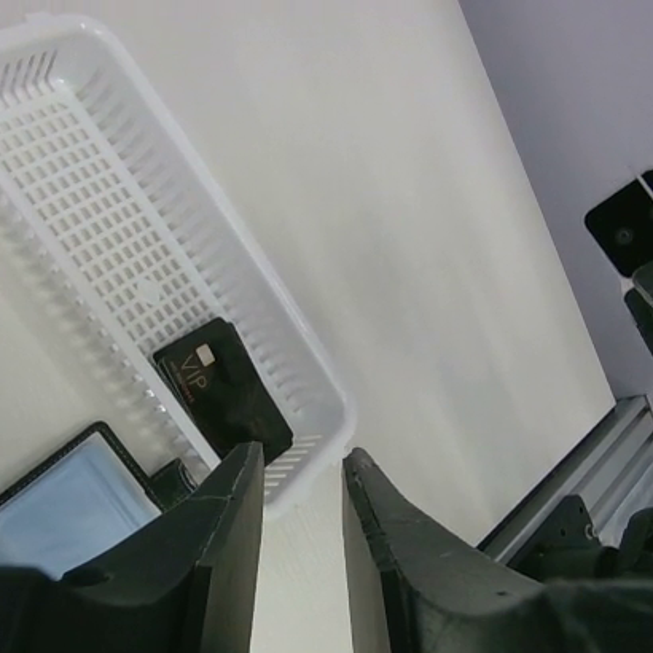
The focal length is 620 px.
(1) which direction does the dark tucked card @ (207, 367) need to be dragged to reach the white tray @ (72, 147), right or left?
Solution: left
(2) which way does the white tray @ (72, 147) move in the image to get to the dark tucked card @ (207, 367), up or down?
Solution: down
